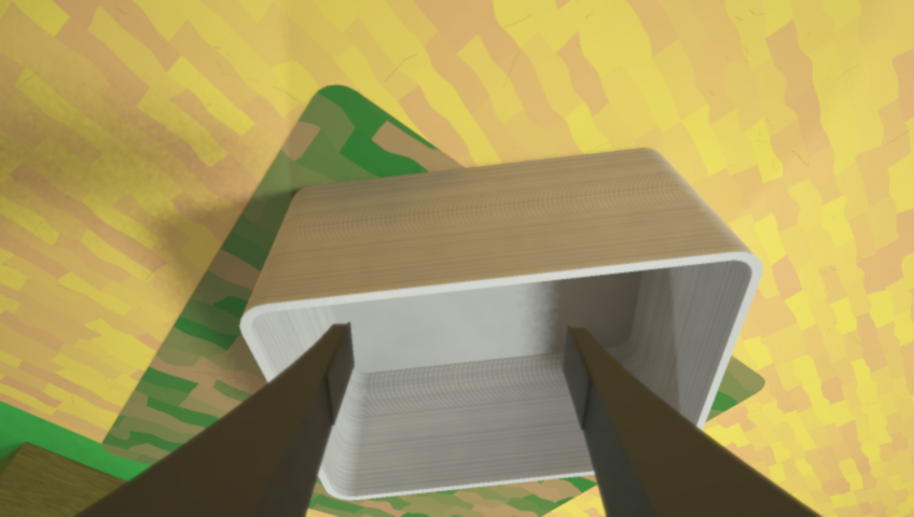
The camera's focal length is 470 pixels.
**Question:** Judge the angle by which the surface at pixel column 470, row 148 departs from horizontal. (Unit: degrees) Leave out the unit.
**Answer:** 0

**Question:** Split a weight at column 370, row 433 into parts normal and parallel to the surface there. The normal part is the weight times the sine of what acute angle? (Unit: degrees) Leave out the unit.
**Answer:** 0

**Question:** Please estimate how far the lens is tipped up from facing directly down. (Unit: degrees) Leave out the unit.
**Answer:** 37

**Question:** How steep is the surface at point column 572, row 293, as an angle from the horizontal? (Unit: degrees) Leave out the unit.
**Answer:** 0

